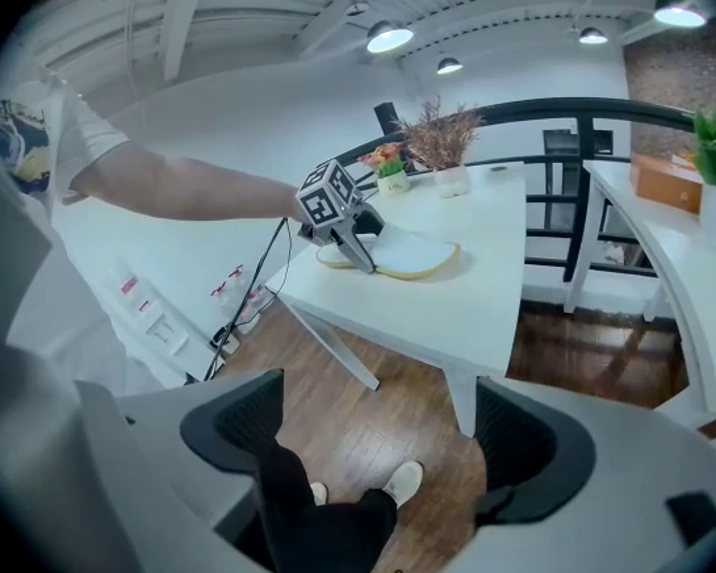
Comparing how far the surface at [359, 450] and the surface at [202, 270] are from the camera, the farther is the surface at [202, 270].
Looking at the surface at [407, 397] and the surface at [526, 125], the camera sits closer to the surface at [407, 397].
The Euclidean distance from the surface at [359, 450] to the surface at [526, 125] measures four hundred ninety-six centimetres.
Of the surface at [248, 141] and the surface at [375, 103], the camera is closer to the surface at [248, 141].
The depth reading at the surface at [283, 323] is one hundred ninety-two centimetres.
